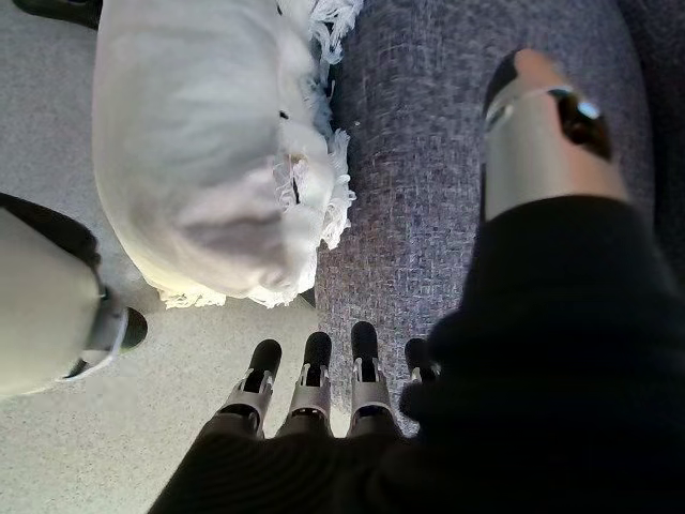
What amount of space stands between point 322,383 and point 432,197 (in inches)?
6.54

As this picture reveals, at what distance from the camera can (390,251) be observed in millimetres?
243

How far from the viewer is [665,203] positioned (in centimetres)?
51.7

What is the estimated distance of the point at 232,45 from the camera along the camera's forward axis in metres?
0.20

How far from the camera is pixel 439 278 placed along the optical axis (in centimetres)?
23.5

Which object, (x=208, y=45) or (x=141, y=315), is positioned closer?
(x=208, y=45)

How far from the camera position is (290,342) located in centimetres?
59.5

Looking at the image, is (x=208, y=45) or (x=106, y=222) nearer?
(x=208, y=45)

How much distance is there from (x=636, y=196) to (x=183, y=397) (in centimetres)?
70.7

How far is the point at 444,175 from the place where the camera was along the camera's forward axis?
0.777 feet

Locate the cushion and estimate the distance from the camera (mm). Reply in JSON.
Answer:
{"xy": [204, 161], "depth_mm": 189}

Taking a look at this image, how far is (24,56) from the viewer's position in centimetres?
41.6

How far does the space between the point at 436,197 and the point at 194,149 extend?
160 millimetres

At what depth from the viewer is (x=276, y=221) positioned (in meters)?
0.19

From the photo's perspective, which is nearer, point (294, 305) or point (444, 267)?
point (444, 267)

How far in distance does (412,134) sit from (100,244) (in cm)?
44.5

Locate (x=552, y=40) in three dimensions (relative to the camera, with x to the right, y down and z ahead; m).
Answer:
(0.201, -0.212, 0.311)

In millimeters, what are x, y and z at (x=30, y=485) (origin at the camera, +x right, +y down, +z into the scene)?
(-379, 272, 396)
